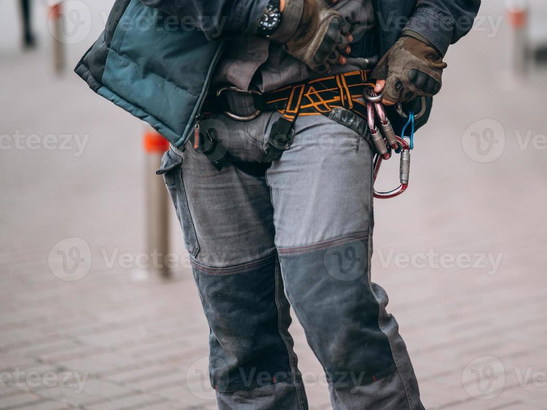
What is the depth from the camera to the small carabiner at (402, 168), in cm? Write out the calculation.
Edge pixels: (397, 136), (393, 197)
True size parallel to the image plane: about 16.8 cm
Size in the image = sqrt((397 - 393)^2 + (197 - 136)^2) = 61 px
Focal length: about 920 px
Distance = focal length * true size / size in the image = 920 * 16.8 / 61 = 253.4 cm
